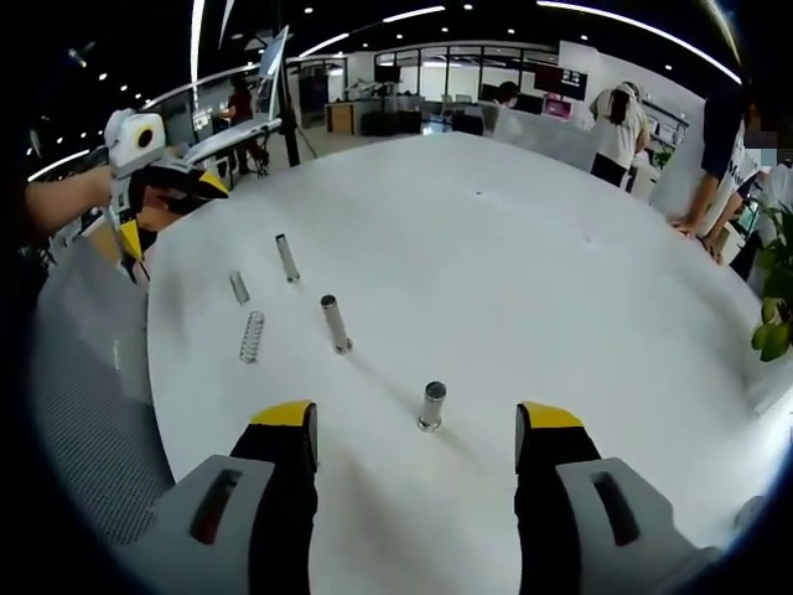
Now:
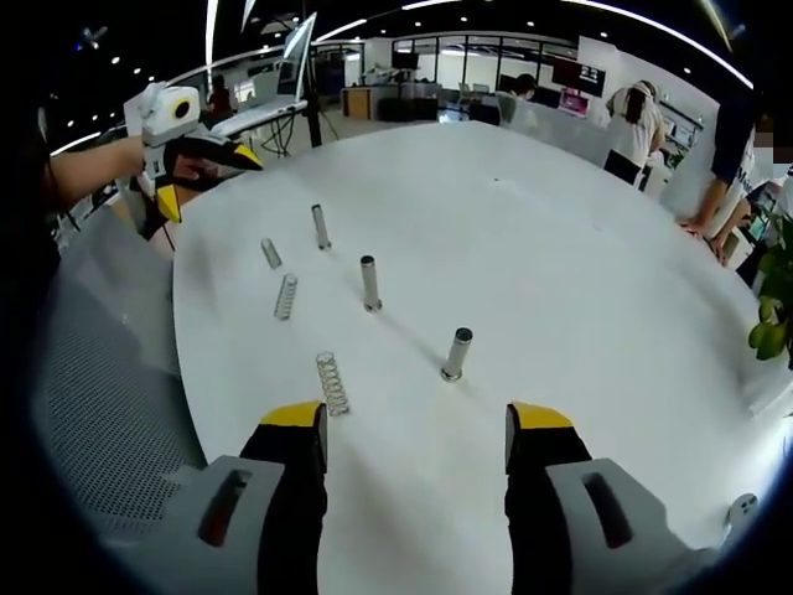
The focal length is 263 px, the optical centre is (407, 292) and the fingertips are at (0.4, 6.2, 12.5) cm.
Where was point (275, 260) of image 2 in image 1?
[243, 295]
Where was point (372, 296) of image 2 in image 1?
[339, 338]
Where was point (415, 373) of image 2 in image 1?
[391, 421]
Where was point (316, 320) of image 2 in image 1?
[284, 362]
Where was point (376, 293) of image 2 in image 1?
[342, 334]
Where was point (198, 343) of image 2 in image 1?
[170, 384]
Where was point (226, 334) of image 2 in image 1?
[196, 373]
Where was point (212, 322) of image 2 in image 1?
[184, 359]
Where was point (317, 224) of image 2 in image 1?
[283, 256]
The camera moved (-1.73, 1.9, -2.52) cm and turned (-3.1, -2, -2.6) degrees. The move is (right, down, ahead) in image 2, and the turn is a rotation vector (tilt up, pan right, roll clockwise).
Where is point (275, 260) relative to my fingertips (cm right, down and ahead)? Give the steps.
Same point in image 1: (243, 295)
Lens distortion: too large to triangulate
Estimated depth ≈ 28.7 cm
Right of the camera ≈ -15.9 cm
Down from the camera ≈ -3.8 cm
Offset = (right, down, depth) - fingertips = (-15.9, -3.8, 28.7) - (0.4, 6.2, 12.5) = (-16.3, -10.0, 16.2) cm
Is that point where the fingertips would close? no
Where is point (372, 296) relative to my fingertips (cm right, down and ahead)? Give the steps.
Same point in image 1: (339, 338)
Lens distortion: too large to triangulate
Estimated depth ≈ 23.3 cm
Right of the camera = (x - centre x) × depth / focal length = (372 - 407) × 23.3 / 263 = -3.1 cm
Down from the camera = (y - centre y) × depth / focal length = (296 - 292) × 23.3 / 263 = 0.4 cm
Offset = (right, down, depth) - fingertips = (-3.1, 0.4, 23.3) - (0.4, 6.2, 12.5) = (-3.5, -5.8, 10.8) cm
Is that point where the fingertips would close? no
